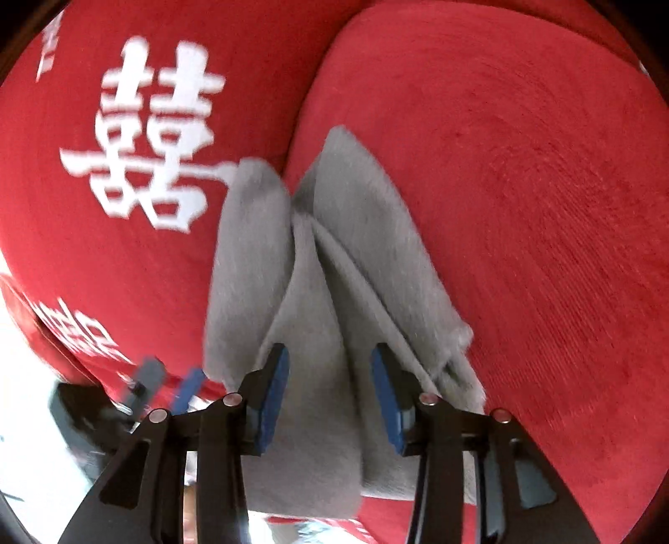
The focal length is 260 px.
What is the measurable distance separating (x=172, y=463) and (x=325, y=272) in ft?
0.403

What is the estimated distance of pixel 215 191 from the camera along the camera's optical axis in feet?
0.807

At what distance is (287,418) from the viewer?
0.366ft

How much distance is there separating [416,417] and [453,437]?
0.016 m

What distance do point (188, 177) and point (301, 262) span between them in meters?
0.183

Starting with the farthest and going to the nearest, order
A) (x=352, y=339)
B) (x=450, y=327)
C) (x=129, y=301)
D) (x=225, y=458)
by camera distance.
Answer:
(x=129, y=301) > (x=352, y=339) > (x=450, y=327) > (x=225, y=458)

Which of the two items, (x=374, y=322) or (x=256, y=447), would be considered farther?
(x=374, y=322)

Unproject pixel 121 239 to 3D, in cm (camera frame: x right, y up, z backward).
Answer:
(-25.0, 5.5, -23.9)

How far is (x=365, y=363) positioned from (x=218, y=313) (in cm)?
8.3

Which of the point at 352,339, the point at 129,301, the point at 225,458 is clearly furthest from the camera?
the point at 129,301

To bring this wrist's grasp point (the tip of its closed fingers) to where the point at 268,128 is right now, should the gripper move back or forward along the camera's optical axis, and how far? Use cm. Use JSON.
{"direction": "forward", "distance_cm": 9.9}

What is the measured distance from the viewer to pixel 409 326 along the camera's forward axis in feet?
0.365

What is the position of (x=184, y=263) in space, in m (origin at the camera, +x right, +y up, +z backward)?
(-0.178, 0.027, -0.292)

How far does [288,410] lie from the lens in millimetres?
113

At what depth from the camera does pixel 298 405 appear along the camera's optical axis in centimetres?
11.7

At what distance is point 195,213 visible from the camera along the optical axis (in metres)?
0.254

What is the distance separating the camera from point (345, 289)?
5.39 inches

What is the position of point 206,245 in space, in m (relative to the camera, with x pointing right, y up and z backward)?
(-0.145, 0.048, -0.288)

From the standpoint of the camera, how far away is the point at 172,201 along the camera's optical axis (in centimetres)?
23.5

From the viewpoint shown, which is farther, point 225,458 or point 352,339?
point 352,339

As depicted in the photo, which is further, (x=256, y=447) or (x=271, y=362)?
(x=271, y=362)

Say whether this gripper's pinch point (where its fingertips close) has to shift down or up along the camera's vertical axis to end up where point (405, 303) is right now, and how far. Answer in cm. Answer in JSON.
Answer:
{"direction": "up", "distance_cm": 2.8}

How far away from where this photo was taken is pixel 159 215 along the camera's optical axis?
240 mm

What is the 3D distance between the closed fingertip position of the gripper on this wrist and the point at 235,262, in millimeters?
75

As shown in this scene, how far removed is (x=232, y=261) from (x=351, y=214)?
2.94 inches

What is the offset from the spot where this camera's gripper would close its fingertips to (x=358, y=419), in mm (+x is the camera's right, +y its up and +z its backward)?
(17, -38, 0)

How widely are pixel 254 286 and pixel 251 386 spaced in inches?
2.65
